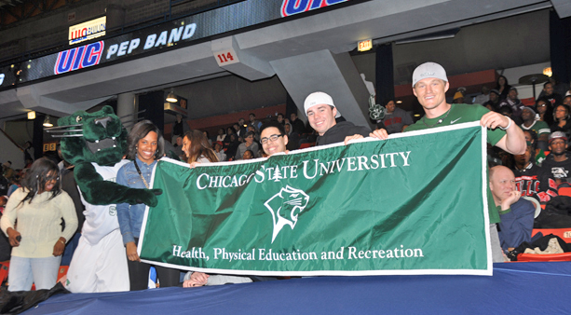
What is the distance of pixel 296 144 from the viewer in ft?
36.6

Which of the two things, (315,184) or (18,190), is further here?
(18,190)

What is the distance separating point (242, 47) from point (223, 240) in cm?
899

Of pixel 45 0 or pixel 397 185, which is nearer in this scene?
pixel 397 185

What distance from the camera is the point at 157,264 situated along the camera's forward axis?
361 centimetres

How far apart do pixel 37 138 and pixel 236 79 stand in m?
8.56

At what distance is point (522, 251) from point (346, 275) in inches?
84.1

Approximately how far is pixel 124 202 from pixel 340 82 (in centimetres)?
985

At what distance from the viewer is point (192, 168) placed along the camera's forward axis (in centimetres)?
385

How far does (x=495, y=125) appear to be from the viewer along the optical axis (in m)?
2.74

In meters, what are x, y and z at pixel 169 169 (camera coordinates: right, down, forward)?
(-0.93, 0.09, 3.88)

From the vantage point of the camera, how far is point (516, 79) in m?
16.4

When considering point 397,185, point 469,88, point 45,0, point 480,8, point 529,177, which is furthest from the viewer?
point 45,0

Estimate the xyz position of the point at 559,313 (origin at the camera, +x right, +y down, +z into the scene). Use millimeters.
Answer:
(1142, 651, 2033)

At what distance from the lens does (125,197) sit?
11.7 ft

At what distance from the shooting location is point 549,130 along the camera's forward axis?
8.73 metres

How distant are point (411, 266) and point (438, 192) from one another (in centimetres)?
44

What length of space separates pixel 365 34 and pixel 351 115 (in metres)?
3.16

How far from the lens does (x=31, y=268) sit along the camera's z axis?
15.0ft

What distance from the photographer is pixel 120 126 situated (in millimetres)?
3865

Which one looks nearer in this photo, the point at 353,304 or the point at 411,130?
the point at 353,304

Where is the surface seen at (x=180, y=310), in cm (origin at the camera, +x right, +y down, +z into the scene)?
(-59, 86, 270)

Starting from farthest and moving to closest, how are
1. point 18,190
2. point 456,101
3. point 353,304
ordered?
point 456,101
point 18,190
point 353,304
